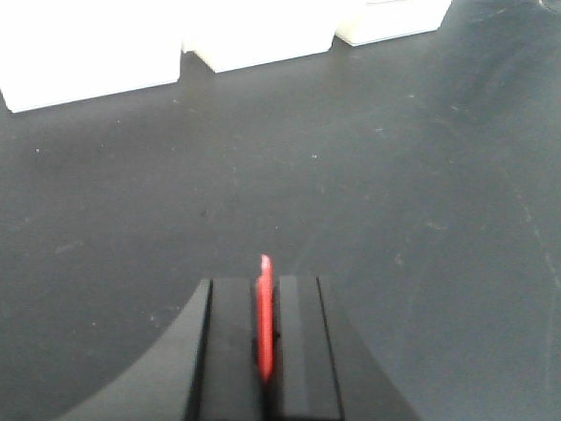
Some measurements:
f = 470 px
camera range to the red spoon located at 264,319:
10 centimetres
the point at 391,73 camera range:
45 centimetres
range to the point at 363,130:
37 centimetres
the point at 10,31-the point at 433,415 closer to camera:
the point at 433,415
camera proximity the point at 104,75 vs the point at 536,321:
the point at 536,321
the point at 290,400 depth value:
8 centimetres
